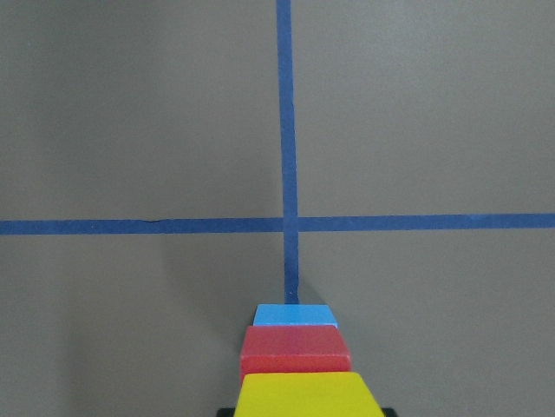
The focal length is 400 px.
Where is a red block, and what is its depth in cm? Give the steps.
Location: (272, 347)
Edges: (241, 354), (344, 344)
Size in pixels = sqrt((344 - 241)^2 + (354 - 344)^2) = 103 px
True size: about 5.0 cm
Depth = focal length * true size / size in pixels = 400 * 5.0 / 103 = 19.4 cm
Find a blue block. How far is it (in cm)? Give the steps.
Location: (270, 314)
Edges: (256, 314), (332, 316)
Size in pixels = sqrt((332 - 256)^2 + (316 - 314)^2) = 76 px
True size: about 4.7 cm
Depth = focal length * true size / size in pixels = 400 * 4.7 / 76 = 24.7 cm
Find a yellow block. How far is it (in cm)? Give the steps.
Location: (321, 394)
Edges: (239, 394), (371, 394)
Size in pixels = 371 - 239 = 132 px
True size: about 5.2 cm
Depth = focal length * true size / size in pixels = 400 * 5.2 / 132 = 15.8 cm
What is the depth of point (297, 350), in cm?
19.0
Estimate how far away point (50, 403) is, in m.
0.278
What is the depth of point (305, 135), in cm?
27.6
